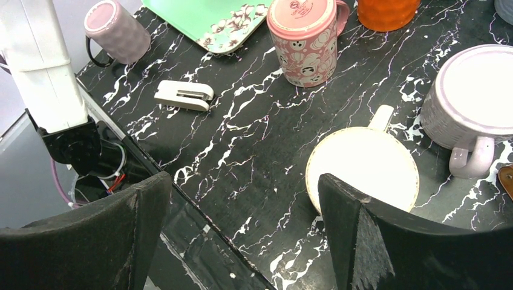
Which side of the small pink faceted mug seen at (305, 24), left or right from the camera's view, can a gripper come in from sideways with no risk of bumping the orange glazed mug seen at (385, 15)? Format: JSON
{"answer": "left"}
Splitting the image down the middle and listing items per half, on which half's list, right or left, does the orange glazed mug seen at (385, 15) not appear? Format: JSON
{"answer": "left"}
